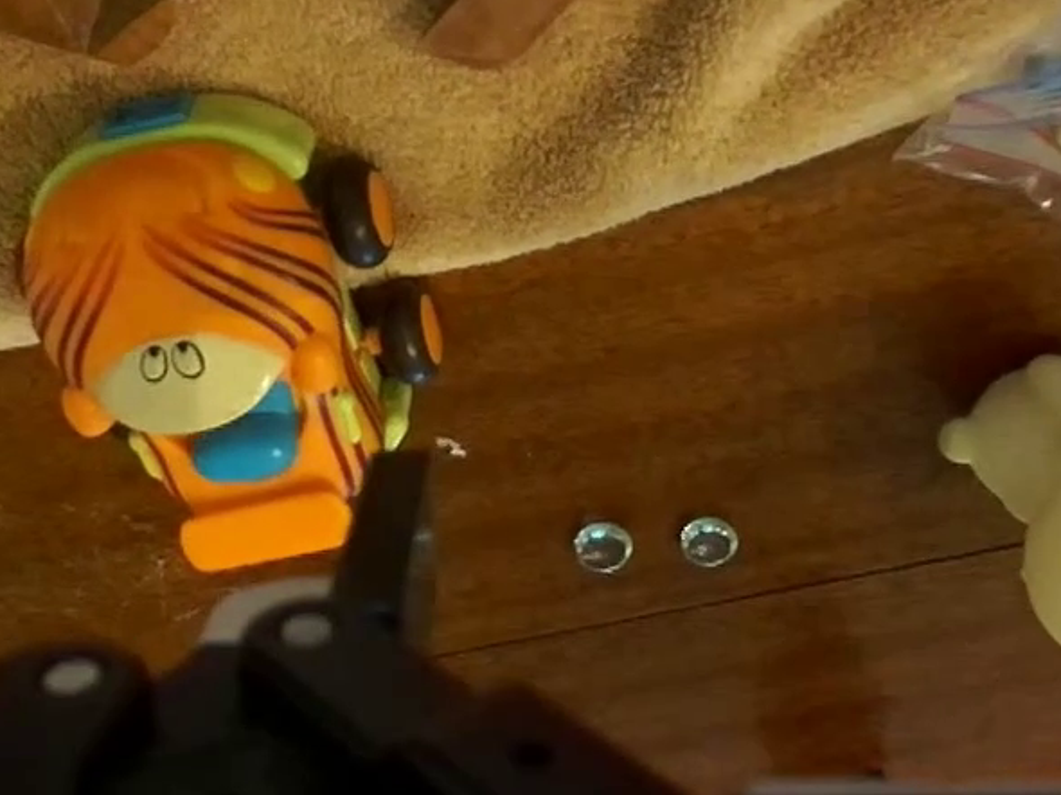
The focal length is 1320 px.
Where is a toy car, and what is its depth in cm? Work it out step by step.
Pixel: (220, 360)
Edge pixels: (148, 100), (322, 549)
Span in the image = √((322 - 148)² + (549 - 100)²) = 482 px
Real span ≈ 12.3 cm
Depth = focal length · real span / span in the image = 1320 · 12.3 / 482 = 33.7 cm
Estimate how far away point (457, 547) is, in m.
0.432
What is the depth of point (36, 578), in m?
0.443
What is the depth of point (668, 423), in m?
0.405
